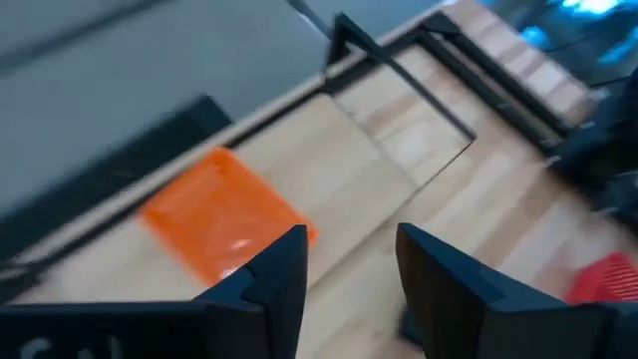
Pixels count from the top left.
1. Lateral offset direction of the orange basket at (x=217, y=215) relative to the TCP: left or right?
Left
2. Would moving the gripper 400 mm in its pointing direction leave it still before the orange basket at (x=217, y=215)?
No
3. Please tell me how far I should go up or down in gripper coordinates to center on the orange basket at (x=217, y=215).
Down 119 mm
